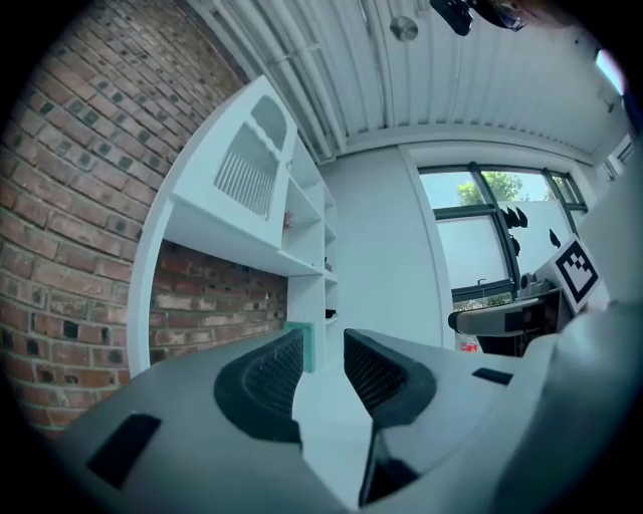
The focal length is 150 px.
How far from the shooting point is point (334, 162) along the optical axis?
64.13 inches

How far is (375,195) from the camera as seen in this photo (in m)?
1.314

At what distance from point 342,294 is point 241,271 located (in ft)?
2.376

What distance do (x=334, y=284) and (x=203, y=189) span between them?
3.063 feet

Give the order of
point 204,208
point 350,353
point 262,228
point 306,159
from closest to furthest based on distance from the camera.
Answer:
point 350,353 → point 204,208 → point 262,228 → point 306,159

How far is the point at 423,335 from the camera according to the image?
85.9 centimetres

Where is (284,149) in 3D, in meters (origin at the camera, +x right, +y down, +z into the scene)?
(-0.146, -0.398, 0.500)

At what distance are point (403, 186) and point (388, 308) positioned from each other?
109.2 centimetres

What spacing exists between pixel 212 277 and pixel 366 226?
3.676 feet

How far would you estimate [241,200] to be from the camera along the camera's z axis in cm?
31.6

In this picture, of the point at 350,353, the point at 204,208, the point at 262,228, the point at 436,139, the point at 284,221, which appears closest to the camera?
the point at 350,353

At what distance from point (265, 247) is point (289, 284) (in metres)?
0.473

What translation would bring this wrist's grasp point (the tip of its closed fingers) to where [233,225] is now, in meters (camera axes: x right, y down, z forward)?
(-0.195, -0.113, 0.178)

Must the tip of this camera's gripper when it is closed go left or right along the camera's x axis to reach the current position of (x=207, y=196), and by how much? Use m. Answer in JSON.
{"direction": "left", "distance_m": 0.220}

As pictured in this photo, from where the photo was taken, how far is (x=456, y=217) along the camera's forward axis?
1.277 meters

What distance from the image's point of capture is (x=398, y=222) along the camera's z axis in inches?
45.87

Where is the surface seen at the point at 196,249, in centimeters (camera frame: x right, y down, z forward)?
(-41.1, -1.4, 40.8)

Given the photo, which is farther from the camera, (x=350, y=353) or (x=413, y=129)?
(x=413, y=129)

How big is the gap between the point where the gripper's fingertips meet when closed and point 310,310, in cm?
69.2

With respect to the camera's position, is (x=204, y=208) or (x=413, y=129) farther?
(x=413, y=129)

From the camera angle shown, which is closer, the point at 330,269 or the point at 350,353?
the point at 350,353

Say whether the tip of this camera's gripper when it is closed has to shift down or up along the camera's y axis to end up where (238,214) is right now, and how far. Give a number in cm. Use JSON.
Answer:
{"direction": "up", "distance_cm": 14.0}

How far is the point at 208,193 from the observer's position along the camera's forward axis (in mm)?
230

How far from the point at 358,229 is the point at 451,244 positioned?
39.91 inches

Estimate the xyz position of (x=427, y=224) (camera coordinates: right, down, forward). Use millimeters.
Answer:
(848, -241, 1089)

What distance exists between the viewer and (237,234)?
32.6 centimetres

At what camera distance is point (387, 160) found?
55.37 inches
